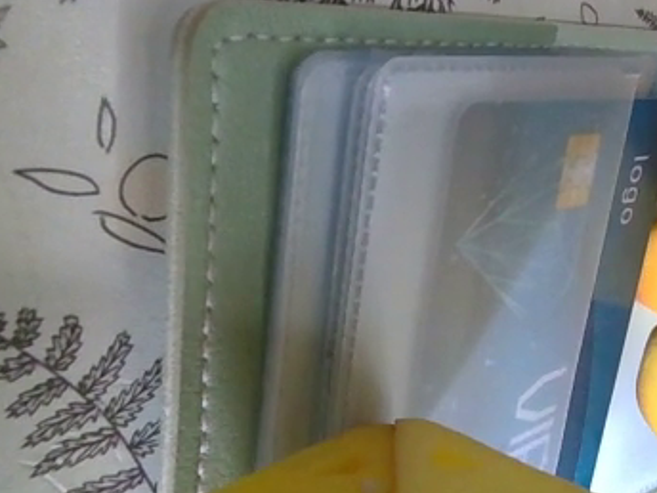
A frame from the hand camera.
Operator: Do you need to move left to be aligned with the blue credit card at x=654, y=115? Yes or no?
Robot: no
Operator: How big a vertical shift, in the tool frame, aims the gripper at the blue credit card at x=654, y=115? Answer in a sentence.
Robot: The vertical component of the blue credit card at x=654, y=115's offset from the gripper axis, in the wrist image, is 0.032m up.
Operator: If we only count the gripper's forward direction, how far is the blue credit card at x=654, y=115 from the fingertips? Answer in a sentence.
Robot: The forward distance from the fingertips along the gripper's axis to the blue credit card at x=654, y=115 is 0.039m.
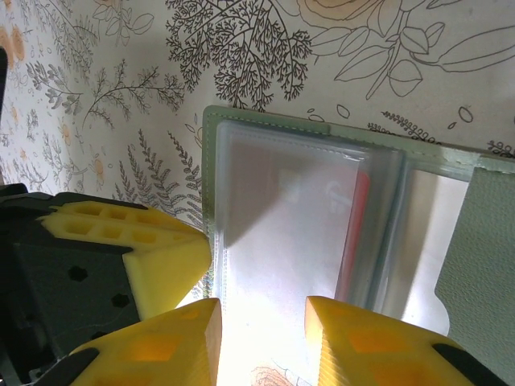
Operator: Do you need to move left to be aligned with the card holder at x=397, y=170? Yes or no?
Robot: no
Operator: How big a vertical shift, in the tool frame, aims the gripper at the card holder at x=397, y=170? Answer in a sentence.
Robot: The vertical component of the card holder at x=397, y=170's offset from the gripper axis, in the wrist image, is 0.040m up.
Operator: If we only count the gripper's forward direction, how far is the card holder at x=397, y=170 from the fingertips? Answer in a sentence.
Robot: The forward distance from the fingertips along the gripper's axis to the card holder at x=397, y=170 is 0.014m.
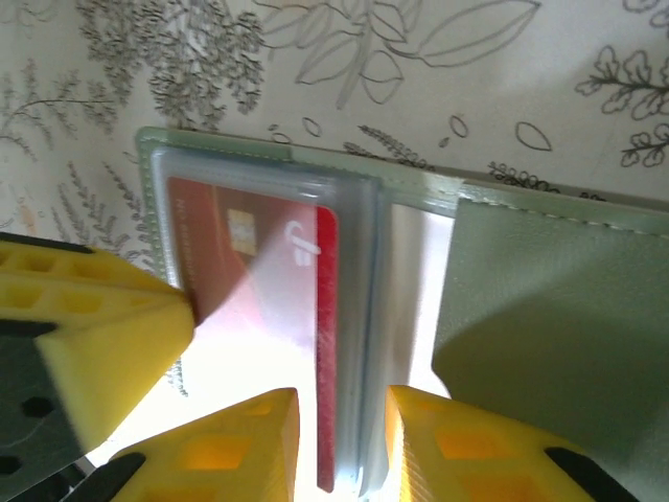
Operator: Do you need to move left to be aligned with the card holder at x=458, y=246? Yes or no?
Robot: no
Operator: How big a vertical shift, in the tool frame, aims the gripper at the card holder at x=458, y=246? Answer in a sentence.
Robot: The vertical component of the card holder at x=458, y=246's offset from the gripper axis, in the wrist image, is 0.039m up.
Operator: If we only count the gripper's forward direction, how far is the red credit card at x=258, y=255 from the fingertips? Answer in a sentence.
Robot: The forward distance from the fingertips along the gripper's axis to the red credit card at x=258, y=255 is 0.020m.
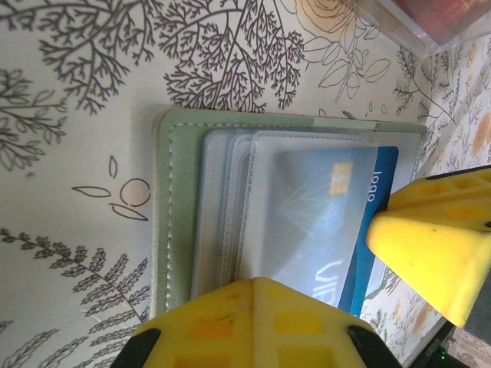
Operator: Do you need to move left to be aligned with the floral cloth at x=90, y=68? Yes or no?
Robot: yes
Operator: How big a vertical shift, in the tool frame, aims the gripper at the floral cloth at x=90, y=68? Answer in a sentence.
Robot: The vertical component of the floral cloth at x=90, y=68's offset from the gripper axis, in the wrist image, is 0.067m up.
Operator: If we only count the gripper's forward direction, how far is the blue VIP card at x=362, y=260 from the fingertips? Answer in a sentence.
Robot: The forward distance from the fingertips along the gripper's axis to the blue VIP card at x=362, y=260 is 0.034m.
